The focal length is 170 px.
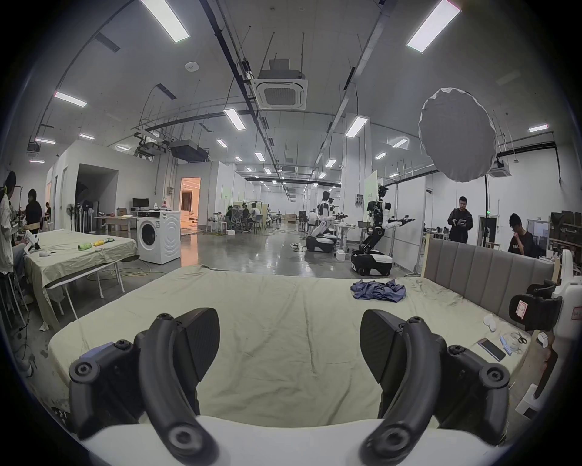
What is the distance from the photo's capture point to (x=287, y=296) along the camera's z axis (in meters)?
0.867

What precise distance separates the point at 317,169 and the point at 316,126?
2320 millimetres

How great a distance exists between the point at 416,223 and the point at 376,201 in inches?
35.12

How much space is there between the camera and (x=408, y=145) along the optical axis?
21.289 ft

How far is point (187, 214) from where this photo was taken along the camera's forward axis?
275.83 inches

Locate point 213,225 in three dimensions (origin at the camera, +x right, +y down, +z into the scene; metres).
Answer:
(-3.162, -0.322, 6.592)

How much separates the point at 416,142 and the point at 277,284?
9126 millimetres

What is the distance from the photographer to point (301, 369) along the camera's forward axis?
382 mm

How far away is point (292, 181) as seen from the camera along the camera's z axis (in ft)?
26.678

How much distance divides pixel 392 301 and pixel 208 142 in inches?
378.83

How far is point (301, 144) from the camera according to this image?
8318 mm

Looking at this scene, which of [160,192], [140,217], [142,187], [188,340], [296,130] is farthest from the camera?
[296,130]

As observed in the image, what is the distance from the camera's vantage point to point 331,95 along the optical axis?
456.0 centimetres

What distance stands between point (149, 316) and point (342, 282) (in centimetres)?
111.6

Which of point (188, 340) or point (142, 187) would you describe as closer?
point (188, 340)

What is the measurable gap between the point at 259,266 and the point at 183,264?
129.0 cm

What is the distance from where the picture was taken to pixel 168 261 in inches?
93.13

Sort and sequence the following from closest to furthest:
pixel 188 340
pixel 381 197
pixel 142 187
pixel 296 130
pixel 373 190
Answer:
1. pixel 188 340
2. pixel 381 197
3. pixel 373 190
4. pixel 142 187
5. pixel 296 130

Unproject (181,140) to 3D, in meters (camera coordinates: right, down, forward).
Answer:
(-4.228, -3.577, 5.134)

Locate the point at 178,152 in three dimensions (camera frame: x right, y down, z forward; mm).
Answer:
(-4541, -3295, 5488)

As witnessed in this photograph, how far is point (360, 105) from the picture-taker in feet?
15.639

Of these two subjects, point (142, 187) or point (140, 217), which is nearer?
point (140, 217)

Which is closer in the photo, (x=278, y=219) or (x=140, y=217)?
(x=140, y=217)
